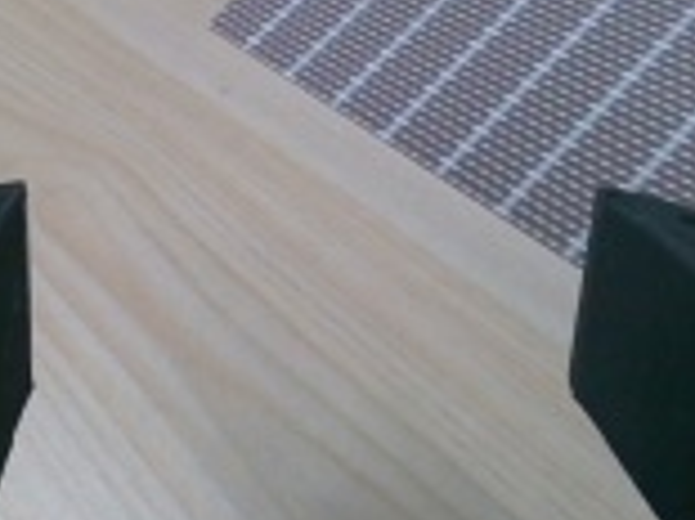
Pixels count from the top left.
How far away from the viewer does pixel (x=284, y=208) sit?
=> 6.6 inches
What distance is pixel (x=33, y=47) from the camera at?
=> 8.2 inches
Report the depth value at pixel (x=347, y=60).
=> 7.1 inches
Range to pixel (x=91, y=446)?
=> 6.1 inches
